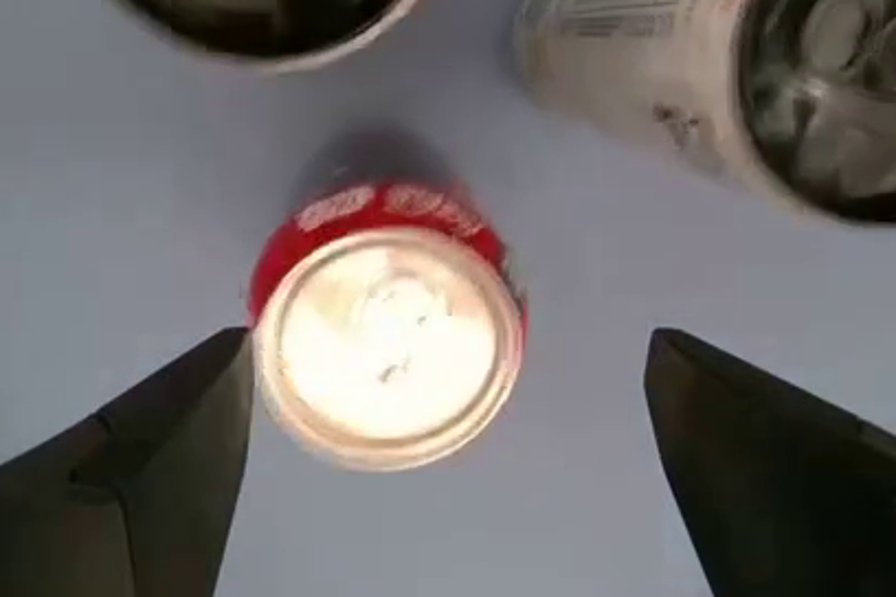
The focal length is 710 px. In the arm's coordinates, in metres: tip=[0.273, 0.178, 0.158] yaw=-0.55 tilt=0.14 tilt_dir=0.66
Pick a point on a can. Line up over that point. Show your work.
Can: at (389, 310)
Where the gripper would land: (434, 300)
Gap right in the image ≈ -0.009 m
Gap up in the image ≈ -0.002 m
Image right, in the arm's axes = (cos(yaw), sin(yaw)) = (cos(-0.55), sin(-0.55)) = (0.853, -0.523)
Image up, in the arm's axes = (-sin(yaw), cos(yaw)) = (0.523, 0.853)
Move = gap right × image right + gap up × image up = -0.009 × (0.853, -0.523) + (-0.002) × (0.523, 0.853) = (-0.009, 0.003) m
Goal = tip + move = (0.273, 0.178) + (-0.009, 0.003) = (0.264, 0.181) m
Length of the move = √((-0.009)² + 0.003²) = 0.009 m
Lined up already (within 0.02 m)? 0.009 < 0.02, so yes
